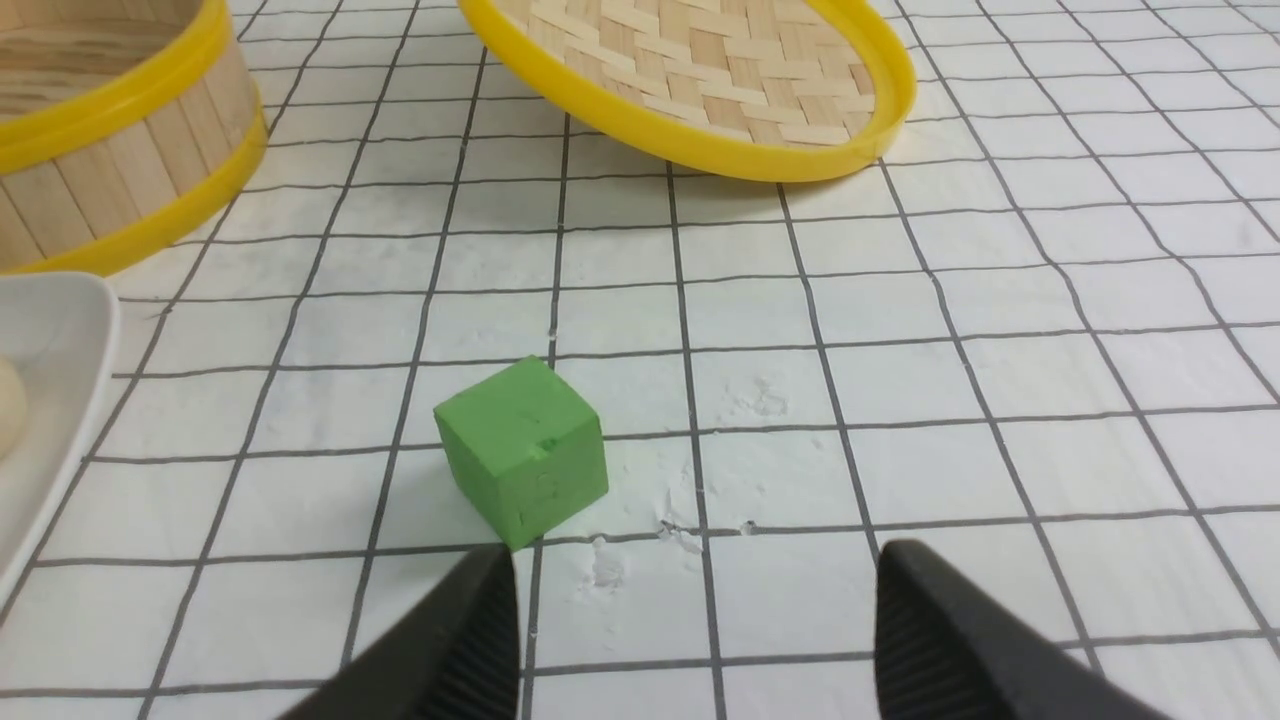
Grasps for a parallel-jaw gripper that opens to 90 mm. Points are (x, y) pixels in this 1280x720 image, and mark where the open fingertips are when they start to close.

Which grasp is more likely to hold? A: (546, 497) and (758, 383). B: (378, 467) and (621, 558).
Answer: B

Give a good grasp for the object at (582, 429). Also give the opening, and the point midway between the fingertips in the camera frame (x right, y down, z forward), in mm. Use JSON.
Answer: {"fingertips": [[443, 525], [605, 427]], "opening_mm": 58, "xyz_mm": [-39, 29, 272]}

